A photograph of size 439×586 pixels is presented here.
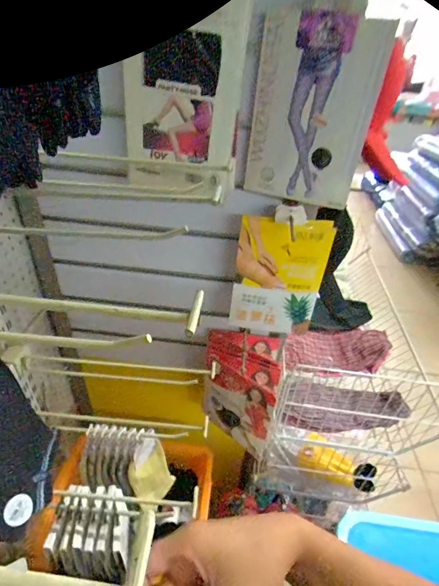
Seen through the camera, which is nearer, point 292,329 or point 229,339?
point 292,329

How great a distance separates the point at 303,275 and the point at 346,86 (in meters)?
0.300

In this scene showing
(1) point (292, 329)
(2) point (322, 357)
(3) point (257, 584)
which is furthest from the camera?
(2) point (322, 357)

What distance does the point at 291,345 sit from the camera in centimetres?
112.9

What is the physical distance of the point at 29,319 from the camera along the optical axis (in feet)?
2.751

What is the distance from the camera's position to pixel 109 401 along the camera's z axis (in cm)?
101.9

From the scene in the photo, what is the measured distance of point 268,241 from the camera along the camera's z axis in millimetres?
608

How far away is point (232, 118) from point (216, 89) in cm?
5.0

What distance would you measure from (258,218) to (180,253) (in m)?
0.210

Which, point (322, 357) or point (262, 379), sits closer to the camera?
point (262, 379)

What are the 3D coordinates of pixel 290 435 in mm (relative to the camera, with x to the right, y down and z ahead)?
(191, 384, 932)

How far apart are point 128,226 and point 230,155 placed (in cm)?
28.8

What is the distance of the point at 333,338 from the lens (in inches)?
46.86

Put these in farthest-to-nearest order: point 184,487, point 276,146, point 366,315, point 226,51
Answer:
point 366,315
point 184,487
point 276,146
point 226,51

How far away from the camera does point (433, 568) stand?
743mm

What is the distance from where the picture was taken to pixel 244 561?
26.6cm

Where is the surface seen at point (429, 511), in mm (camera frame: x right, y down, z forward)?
(985, 1026, 1623)

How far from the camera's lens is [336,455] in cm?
111.4

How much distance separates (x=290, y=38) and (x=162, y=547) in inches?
23.25

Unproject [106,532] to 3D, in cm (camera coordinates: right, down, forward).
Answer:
(-15.0, 31.9, 46.1)

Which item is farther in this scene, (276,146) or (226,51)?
(276,146)

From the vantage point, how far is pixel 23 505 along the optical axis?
1.065ft

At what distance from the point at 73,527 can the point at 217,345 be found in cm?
41.6
